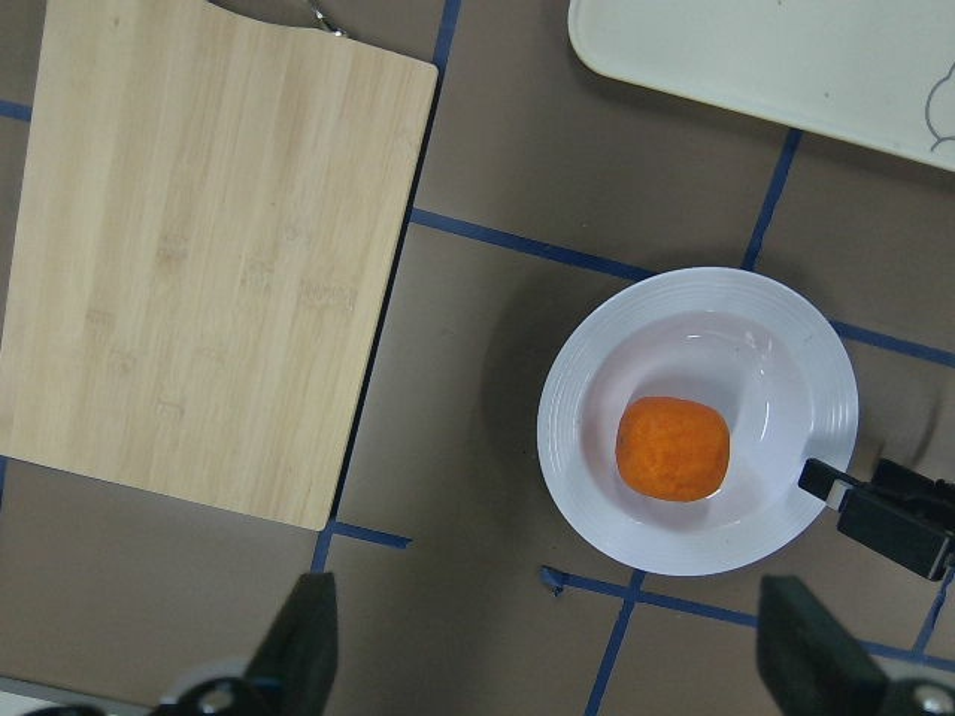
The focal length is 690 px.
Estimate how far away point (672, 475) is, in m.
0.451
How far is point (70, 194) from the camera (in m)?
0.453
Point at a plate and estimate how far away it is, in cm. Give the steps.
Pixel: (727, 339)
Edge pixels: (552, 494), (844, 348)
Apparent size = sqrt((844 - 552)^2 + (494 - 348)^2) = 326 px
Physical size: about 22.4 cm
Distance = focal length * physical size / apparent size = 690 * 22.4 / 326 = 47.4 cm
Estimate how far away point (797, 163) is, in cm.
47.1
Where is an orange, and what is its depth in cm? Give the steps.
Pixel: (672, 439)
Edge pixels: (617, 448), (728, 448)
Apparent size = 728 - 617 = 111 px
Physical size: about 7.3 cm
Distance = focal length * physical size / apparent size = 690 * 7.3 / 111 = 45.4 cm
